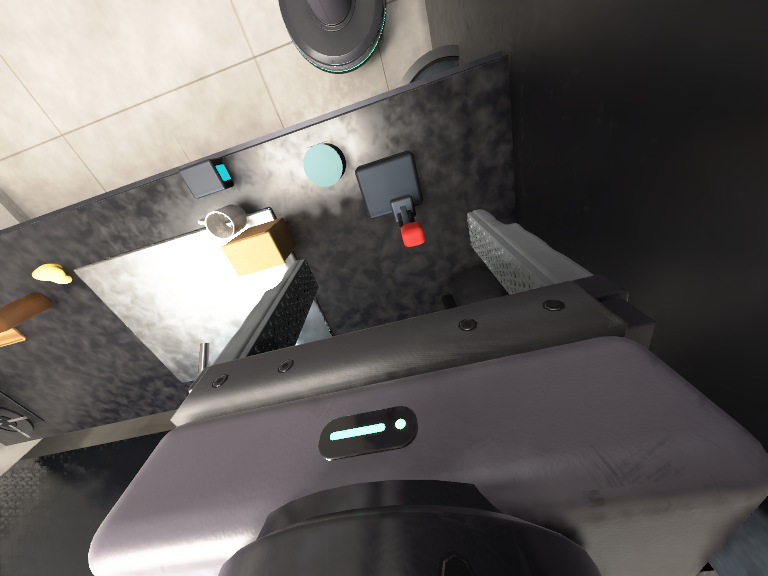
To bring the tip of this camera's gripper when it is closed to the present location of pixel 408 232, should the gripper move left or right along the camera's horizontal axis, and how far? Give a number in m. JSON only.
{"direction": "right", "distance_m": 0.041}

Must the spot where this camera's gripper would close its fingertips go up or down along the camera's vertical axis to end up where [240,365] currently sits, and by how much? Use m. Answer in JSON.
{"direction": "down", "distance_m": 0.048}

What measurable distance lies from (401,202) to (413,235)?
0.255 m

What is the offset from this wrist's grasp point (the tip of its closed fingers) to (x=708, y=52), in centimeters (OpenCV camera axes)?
(32.2, -21.1, 8.5)

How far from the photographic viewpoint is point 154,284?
36.63 inches

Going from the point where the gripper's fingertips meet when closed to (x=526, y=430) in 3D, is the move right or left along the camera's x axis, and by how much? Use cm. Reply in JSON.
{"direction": "right", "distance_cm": 2.0}

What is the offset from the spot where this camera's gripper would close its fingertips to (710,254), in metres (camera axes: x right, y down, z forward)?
(0.379, -0.015, 0.130)

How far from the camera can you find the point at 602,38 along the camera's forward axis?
382mm

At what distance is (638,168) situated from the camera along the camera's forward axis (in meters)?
0.378

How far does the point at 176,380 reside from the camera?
3.903 feet

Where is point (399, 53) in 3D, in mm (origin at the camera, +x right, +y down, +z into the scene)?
(77, -1159, 1330)

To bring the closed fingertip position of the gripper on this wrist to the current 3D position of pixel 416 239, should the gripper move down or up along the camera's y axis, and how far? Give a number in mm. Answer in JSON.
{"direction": "up", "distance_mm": 63}

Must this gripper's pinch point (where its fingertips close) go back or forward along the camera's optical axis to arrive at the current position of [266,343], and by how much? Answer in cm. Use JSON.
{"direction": "back", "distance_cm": 6.6}

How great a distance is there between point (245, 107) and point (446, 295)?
4.836 ft

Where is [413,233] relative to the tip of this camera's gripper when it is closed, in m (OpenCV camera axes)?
(0.050, -0.072, 0.293)

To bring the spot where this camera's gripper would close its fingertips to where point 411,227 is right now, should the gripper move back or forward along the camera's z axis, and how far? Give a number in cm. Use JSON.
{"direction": "forward", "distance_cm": 29.9}

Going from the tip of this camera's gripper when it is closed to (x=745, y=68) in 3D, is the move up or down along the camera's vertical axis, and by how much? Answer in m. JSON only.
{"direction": "up", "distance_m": 0.176}

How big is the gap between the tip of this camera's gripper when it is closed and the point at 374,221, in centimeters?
68.0

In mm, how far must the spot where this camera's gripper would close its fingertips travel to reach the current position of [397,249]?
710

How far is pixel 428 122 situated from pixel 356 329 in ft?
2.378
